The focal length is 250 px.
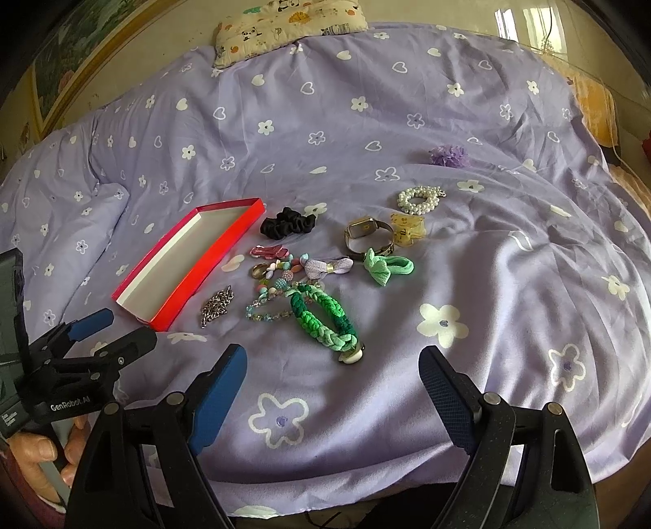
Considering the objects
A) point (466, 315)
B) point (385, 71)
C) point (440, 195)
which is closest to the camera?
point (466, 315)

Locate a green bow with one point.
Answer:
(385, 266)

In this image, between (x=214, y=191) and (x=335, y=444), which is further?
(x=214, y=191)

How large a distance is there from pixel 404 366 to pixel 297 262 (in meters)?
0.177

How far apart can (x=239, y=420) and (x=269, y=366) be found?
0.050 metres

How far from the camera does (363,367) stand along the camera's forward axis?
16.8cm

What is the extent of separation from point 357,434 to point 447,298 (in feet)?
0.427

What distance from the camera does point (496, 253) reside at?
0.650 feet

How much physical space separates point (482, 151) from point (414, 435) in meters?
0.550

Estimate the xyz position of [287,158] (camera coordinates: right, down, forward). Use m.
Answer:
(-0.101, -0.283, 0.533)

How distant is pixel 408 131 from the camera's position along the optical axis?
49.0 cm

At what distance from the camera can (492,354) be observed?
0.468ft

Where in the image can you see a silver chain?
[215, 308]

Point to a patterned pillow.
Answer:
(285, 29)

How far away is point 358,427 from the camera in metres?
0.140

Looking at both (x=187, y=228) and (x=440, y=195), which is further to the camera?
(x=187, y=228)

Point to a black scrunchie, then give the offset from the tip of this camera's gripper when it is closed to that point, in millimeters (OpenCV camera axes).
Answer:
(287,225), offset (-60, -109, 201)

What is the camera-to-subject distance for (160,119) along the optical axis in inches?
19.53

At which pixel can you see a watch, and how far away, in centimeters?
[367,230], 30.1 centimeters

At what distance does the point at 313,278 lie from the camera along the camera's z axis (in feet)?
0.859

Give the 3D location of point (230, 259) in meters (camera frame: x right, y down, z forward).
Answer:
(-0.147, -0.029, 0.347)

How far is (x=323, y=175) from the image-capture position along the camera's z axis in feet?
1.458

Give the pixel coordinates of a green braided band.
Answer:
(324, 318)
